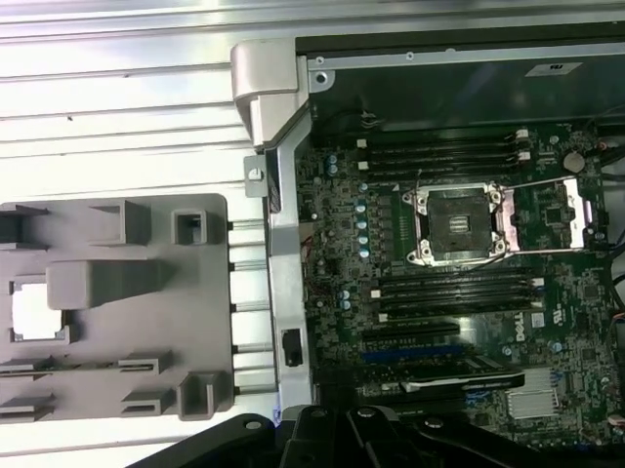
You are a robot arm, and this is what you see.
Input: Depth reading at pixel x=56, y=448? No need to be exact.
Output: 36 centimeters.
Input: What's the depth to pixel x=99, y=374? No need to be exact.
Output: 36 centimeters.
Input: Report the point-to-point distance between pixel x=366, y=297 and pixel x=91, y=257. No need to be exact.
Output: 26 centimeters.
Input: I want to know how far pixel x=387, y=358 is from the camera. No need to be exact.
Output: 35 centimeters.
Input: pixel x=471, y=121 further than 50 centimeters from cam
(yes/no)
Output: No.
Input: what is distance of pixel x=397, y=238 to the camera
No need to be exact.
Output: 36 centimeters.
